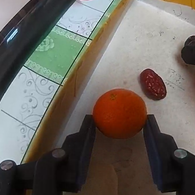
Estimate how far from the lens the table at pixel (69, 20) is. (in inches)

Estimated at 7.4 inches.

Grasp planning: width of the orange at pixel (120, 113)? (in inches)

Somewhere near 1.3 inches.

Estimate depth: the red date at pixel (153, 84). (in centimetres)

About 14.8 centimetres.

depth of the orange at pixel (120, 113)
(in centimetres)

10.2 centimetres, roughly.

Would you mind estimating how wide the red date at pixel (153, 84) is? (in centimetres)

Something like 2.0 centimetres.

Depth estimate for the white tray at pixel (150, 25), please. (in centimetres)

Estimated at 20.5 centimetres.

